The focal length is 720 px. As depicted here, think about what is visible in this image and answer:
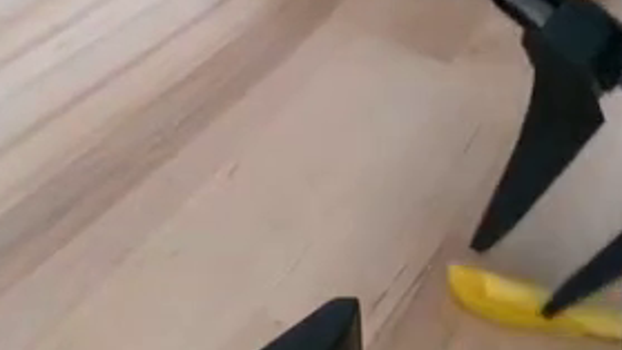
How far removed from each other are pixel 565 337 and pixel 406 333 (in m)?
0.060

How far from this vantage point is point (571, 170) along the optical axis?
320 millimetres

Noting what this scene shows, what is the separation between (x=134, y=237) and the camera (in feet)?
0.892

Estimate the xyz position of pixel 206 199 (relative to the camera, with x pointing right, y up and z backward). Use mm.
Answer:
(-39, -10, -288)

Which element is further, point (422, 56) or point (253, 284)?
point (422, 56)

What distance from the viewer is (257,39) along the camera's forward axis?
0.367 meters

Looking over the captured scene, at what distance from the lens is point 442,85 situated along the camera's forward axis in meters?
0.355

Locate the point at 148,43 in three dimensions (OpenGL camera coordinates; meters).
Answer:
(-0.073, 0.060, -0.354)

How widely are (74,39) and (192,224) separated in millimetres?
124

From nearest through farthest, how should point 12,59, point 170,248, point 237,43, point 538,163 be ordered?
1. point 538,163
2. point 170,248
3. point 12,59
4. point 237,43

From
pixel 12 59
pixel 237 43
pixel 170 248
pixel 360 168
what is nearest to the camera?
pixel 170 248

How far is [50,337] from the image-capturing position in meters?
0.240

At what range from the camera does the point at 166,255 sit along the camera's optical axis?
0.876 ft

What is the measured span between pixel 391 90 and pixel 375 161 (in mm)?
52

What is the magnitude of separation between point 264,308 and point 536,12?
141mm

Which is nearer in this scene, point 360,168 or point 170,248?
point 170,248

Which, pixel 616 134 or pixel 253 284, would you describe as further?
pixel 616 134

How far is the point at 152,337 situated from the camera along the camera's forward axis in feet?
0.796

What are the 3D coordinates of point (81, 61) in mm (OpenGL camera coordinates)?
(-98, 49, -340)

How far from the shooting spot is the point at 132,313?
249 mm

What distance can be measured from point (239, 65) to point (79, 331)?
5.97 inches

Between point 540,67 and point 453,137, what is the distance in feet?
0.303

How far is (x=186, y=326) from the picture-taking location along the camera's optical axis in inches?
9.72
